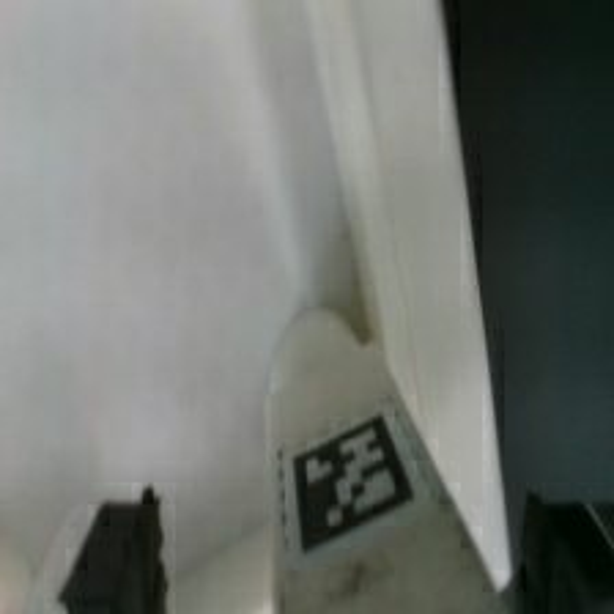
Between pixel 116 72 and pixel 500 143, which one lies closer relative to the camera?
pixel 116 72

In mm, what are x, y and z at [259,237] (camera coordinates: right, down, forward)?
(-17, -12, 136)

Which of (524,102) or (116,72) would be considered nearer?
(116,72)

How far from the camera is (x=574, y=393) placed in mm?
166

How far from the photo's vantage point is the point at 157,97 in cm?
12.5

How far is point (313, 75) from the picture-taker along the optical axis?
0.131 metres

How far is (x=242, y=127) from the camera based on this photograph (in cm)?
13.0

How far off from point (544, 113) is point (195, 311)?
12.2cm

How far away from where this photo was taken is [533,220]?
15.2 cm

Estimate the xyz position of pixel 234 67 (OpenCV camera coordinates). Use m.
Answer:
(-0.023, -0.039, 0.127)

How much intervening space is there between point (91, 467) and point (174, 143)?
6.4 cm

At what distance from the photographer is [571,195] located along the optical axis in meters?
0.153

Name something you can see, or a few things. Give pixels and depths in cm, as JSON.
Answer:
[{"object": "leg", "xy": [357, 453], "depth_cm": 9.0}]

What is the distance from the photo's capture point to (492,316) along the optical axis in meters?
0.155

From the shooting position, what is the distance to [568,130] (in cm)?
15.0

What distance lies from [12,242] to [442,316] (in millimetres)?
124

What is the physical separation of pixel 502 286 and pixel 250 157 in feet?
0.301
